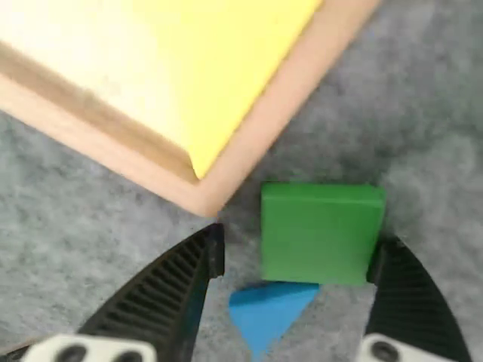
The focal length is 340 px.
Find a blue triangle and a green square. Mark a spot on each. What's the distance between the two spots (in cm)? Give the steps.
Blue triangle: pixel (264, 311), depth: about 12.4 cm
Green square: pixel (321, 228), depth: about 10.4 cm
Gap in the image plane: about 3.7 cm
Depth gap = 12.4 - 10.4 = 2.0 cm
Total distance = sqrt(gap in the image plane^2 + depth gap^2) = sqrt(3.7^2 + 2.0^2) = 4.2 cm
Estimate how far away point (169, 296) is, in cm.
9.0
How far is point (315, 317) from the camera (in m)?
0.14
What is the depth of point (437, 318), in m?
0.08
